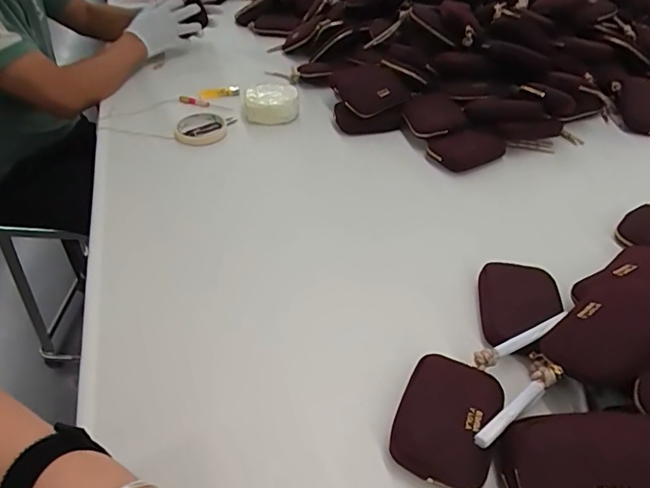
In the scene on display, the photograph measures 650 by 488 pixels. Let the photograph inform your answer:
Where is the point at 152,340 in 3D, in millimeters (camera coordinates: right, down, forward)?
(-405, 225, 1068)

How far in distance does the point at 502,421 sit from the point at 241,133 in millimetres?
645

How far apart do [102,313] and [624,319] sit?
3.309 feet

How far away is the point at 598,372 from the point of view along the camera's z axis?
419 mm

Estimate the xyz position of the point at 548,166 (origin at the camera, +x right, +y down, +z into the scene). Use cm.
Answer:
(35.5, -12.4, 76.8)

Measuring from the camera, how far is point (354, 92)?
0.840m

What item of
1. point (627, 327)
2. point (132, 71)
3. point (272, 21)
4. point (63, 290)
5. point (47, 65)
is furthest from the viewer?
point (63, 290)

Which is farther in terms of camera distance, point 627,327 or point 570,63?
point 570,63

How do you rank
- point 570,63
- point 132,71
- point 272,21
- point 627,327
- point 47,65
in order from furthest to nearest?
point 272,21, point 132,71, point 570,63, point 47,65, point 627,327

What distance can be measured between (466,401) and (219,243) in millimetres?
677

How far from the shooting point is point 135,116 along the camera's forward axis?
861 millimetres

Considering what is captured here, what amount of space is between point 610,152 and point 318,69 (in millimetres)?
549

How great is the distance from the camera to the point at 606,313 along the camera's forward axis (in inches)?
17.67

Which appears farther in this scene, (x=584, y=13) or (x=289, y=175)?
(x=584, y=13)

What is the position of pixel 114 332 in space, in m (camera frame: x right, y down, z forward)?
(-0.493, 0.207, 1.060)

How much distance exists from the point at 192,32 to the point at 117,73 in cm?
20.2

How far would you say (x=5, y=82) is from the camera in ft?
2.609

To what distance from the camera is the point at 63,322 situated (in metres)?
1.481

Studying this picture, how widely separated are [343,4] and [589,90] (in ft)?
1.850

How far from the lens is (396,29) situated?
3.144 ft

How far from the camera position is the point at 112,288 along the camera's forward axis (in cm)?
104.2

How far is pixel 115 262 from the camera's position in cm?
101.8

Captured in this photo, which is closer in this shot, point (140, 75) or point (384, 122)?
point (384, 122)
